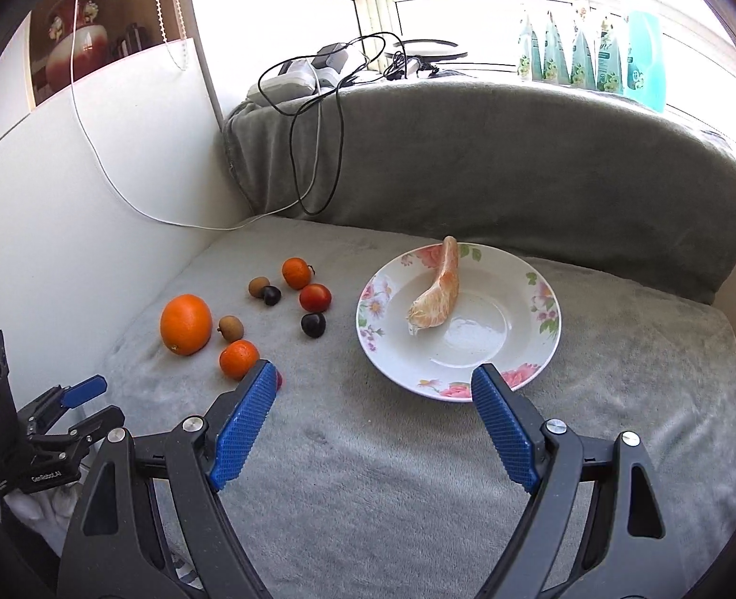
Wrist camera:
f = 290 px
> At what distance from the camera does the plate at pixel <546, 339> appear, in cm?
Around 20cm.
> At what distance from the camera does the point at <583, 490> appear, in cm?
Around 13cm.
> At what distance from the camera does the point at <447, 466> appear, in cm?
Around 18cm.
> At what distance from the camera does the point at <550, 174> appear, in cm?
Around 25cm.
> At what distance from the camera does the point at <543, 255> appear, in cm?
Around 31cm.
> At what distance from the camera does the point at <428, 169> appear, in cm?
Around 32cm.
